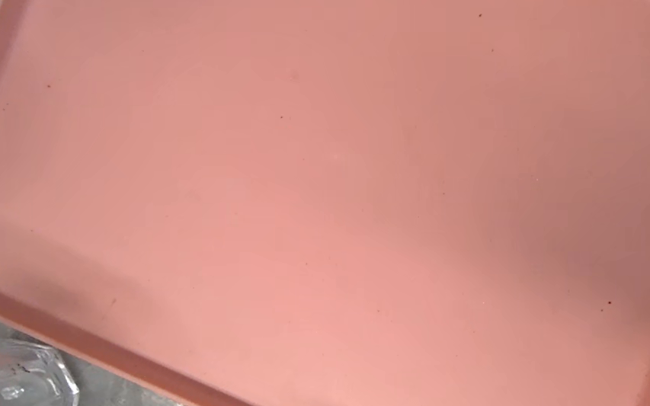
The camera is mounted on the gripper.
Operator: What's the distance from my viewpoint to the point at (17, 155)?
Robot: Roughly 31.7 cm
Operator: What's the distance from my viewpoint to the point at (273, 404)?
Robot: Roughly 26.6 cm
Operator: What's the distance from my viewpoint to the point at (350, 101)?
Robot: Roughly 27.6 cm
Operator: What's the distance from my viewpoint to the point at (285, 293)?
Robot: Roughly 27.1 cm
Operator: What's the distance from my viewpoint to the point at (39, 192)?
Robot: Roughly 31.1 cm
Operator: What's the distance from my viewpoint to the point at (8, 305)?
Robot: Roughly 30.4 cm
